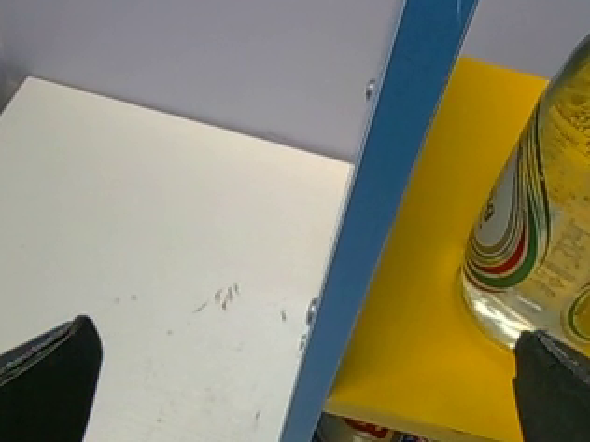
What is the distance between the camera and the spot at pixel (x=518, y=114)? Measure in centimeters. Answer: 35.2 cm
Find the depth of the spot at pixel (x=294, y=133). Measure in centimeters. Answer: 68.6 cm
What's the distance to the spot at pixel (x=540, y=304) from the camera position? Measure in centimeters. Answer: 24.0 cm
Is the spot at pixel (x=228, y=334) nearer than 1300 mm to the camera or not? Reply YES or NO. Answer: YES
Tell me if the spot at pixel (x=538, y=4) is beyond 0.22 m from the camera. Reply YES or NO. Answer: YES
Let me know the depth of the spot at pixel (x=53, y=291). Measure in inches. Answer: 22.5 in
